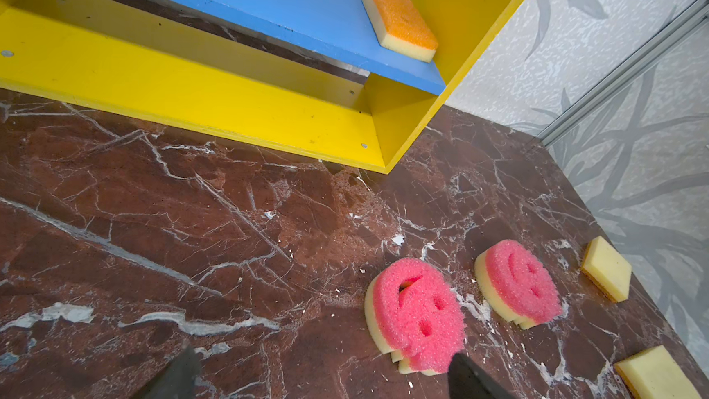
**Question:** Fill the blank with left or right so the sentence is correct for the camera view: 'The gripper is not to the ___ of the round pink smiley sponge seen at x=413, y=309.'
Answer in JSON.
**Answer:** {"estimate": "right"}

**Question:** Suppose the photo is turned upside down. Does the yellow sponge seen at x=405, y=35 end up nearer the bottom than the round pink smiley sponge seen at x=413, y=309? Answer in JSON.
**Answer:** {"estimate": "yes"}

**Question:** Suppose the gripper picks items starting from the bottom of the frame and working up. Which of the round pink smiley sponge seen at x=413, y=309 or the yellow sponge seen at x=405, y=35 does it pick second? Answer in JSON.
**Answer:** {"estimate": "the yellow sponge"}

